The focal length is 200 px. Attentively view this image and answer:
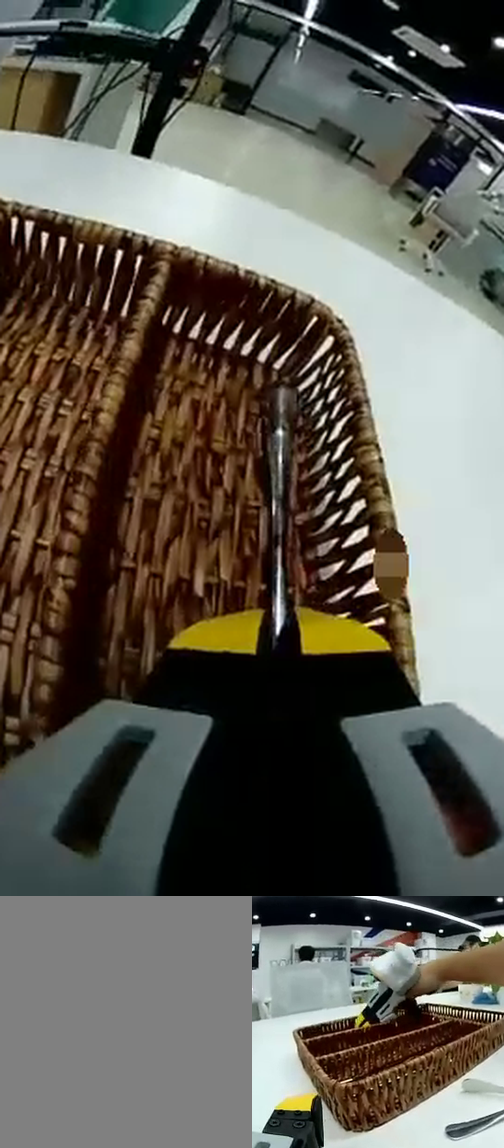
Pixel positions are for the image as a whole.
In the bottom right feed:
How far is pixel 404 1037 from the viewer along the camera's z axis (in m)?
0.276

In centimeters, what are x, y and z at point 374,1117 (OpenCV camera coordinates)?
(-0.7, 8.2, 15.5)

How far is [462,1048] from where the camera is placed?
8.57 inches

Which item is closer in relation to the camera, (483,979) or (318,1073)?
(318,1073)

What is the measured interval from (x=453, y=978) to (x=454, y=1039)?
0.112m

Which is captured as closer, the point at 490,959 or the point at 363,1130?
the point at 363,1130

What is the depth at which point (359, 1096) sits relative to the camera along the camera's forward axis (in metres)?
0.147

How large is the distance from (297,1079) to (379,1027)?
0.177m

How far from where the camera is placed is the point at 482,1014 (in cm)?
36.1

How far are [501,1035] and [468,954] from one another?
15.4 cm

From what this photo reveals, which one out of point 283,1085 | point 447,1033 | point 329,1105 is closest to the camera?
point 329,1105

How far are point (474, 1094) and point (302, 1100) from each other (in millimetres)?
156

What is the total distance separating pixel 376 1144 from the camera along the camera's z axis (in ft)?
0.415

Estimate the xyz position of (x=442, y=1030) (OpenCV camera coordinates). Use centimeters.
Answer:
(11.0, 1.6, 31.9)

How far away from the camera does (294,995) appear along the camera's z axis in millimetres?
945

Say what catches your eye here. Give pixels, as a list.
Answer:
- wicker tray (403, 1061)

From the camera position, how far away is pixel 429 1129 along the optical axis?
0.443 feet

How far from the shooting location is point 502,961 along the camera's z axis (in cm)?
24.1
